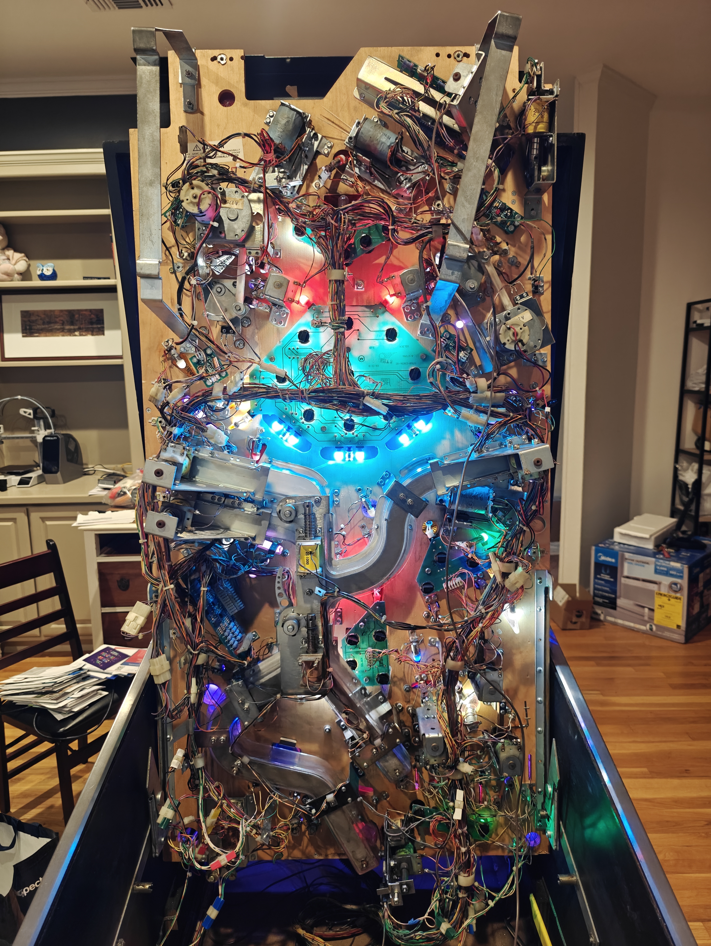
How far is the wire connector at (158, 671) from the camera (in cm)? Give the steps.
Endpoints: (160, 654), (160, 684)
Real size ≈ 4.2 cm
Size in the image = 684 − 654 = 30 px
Focal length ≈ 660 px
Distance = focal length × real size / size in the image = 660 × 4.2 / 30 = 92.4 cm
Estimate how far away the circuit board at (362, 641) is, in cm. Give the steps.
Endpoints: (377, 601), (384, 693)
Real size ≈ 13.6 cm
Size in the image = √((384 − 377)² + (693 − 601)²) = 92 px
Distance = focal length × real size / size in the image = 660 × 13.6 / 92 = 97.6 cm
